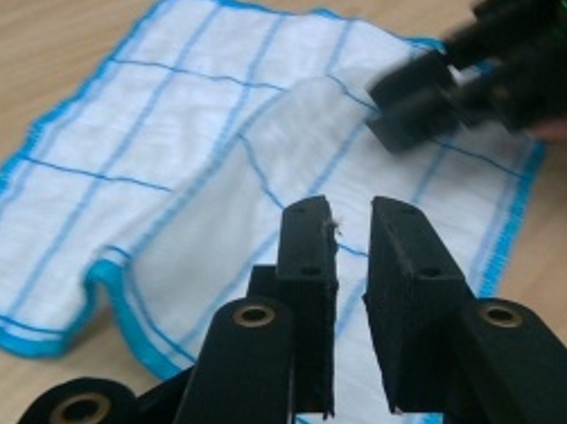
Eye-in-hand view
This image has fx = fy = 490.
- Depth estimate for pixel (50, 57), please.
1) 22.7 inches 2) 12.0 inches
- 2)
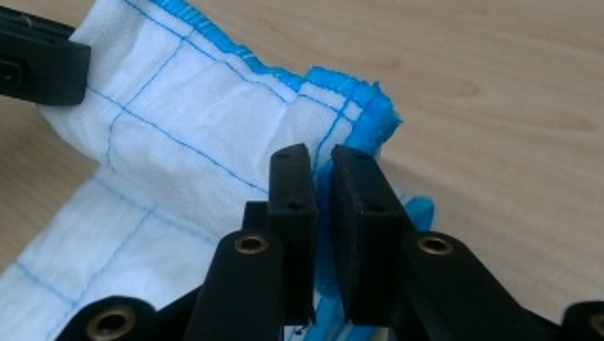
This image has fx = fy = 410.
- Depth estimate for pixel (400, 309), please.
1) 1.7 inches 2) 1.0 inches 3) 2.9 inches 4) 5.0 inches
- 3)
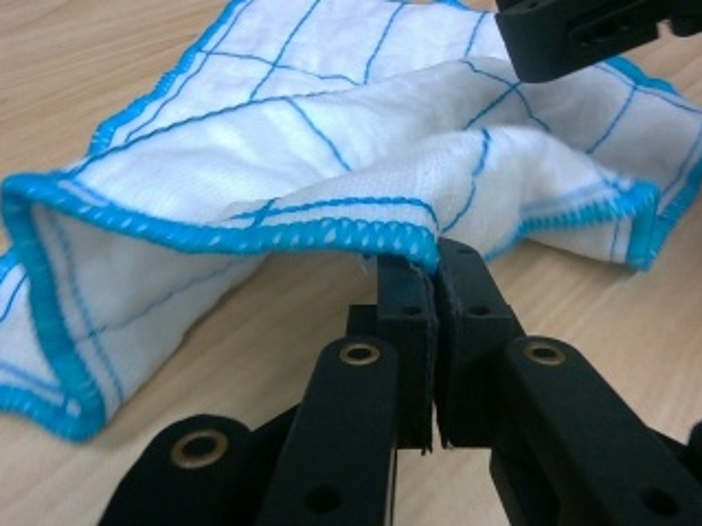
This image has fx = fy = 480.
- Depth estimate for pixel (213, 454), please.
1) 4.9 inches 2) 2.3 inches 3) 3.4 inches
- 2)
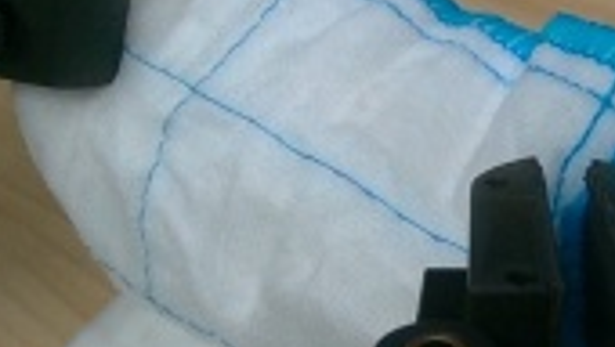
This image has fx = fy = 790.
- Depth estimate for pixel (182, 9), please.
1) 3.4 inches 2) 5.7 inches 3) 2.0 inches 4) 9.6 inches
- 2)
